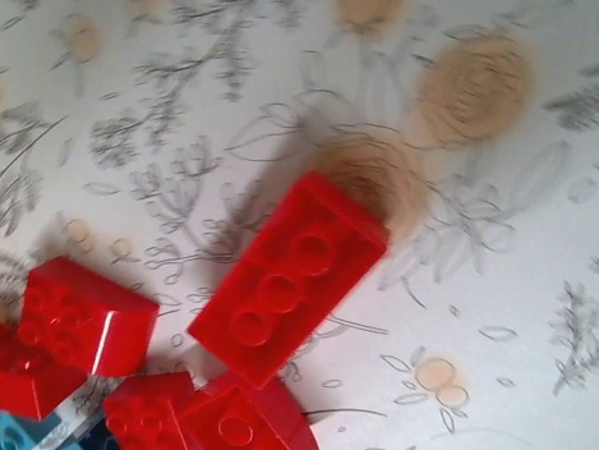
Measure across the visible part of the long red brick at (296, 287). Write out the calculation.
Actual span ≈ 3.1 cm
Edge pixels: (247, 248), (329, 314)
Span in pixels = sqrt((329 - 247)^2 + (314 - 248)^2) = 105 px
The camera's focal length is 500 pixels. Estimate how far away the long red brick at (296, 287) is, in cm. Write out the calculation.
Distance = focal length * actual span / span in pixels = 500 * 3.1 / 105 = 14.8 cm
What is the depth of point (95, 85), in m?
0.169
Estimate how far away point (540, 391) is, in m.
0.158
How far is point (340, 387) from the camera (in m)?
0.181
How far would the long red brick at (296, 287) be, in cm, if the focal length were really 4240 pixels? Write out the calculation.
Distance = focal length * actual span / span in pixels = 4240 * 3.1 / 105 = 125.2 cm
